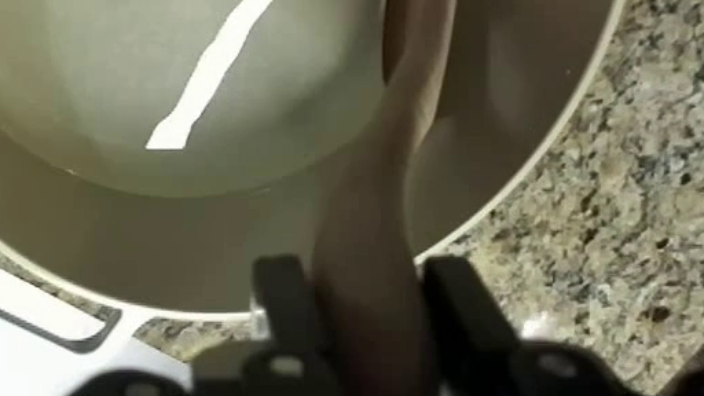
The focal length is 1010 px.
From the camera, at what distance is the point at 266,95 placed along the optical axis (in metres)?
0.425

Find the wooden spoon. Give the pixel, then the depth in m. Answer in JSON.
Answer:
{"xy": [377, 191], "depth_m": 0.178}

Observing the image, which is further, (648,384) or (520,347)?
(648,384)

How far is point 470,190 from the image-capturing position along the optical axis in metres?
0.378

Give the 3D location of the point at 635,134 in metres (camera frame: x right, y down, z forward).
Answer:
(0.136, -0.031, 0.525)

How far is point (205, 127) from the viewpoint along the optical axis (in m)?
0.420

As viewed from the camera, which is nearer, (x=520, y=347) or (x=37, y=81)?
(x=520, y=347)

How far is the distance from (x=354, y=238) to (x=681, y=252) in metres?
0.437

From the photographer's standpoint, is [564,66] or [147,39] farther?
[147,39]

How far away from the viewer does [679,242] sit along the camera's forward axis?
22.31 inches

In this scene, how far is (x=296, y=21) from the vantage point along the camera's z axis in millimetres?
419

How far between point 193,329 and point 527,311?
0.181 m

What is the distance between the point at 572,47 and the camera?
369 millimetres

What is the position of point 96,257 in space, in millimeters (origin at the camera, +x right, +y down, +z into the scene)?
(-90, 21, 347)

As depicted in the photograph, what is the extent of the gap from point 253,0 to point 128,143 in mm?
77

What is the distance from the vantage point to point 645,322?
1.915ft

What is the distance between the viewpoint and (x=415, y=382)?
150 mm

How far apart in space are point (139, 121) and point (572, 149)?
0.220 metres
